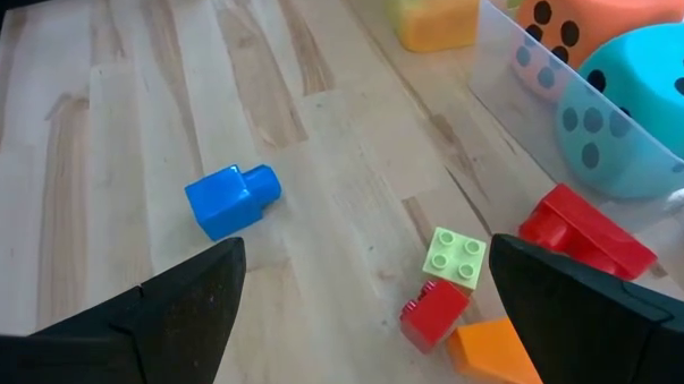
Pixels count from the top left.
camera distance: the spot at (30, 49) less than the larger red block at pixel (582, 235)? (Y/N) N
